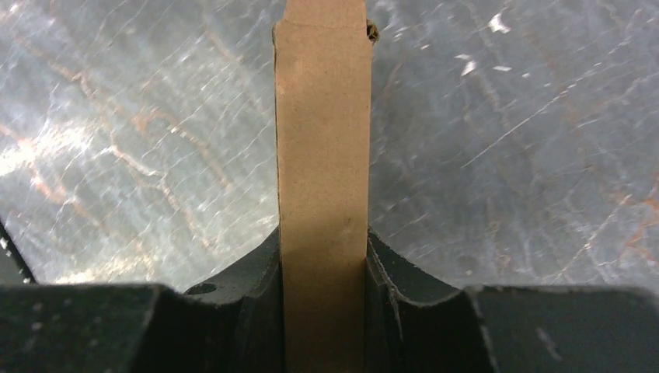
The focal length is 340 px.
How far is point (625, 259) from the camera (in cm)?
19.7
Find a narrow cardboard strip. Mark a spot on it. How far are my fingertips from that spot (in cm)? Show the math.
Where the fingertips would meet: at (324, 225), depth ≈ 15.0 cm
Narrow cardboard strip: at (321, 40), depth ≈ 8.1 cm
Ahead = object depth - fingertip depth = 8.1 - 15.0 = -6.9 cm
Right of the fingertips ≈ 0.0 cm
Down from the fingertips ≈ -5.2 cm
Distance = √(ahead² + right² + down²) = √((-6.9)² + 0.0² + (-5.2)²) = 8.6 cm
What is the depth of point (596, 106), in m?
0.179
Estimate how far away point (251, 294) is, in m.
0.069
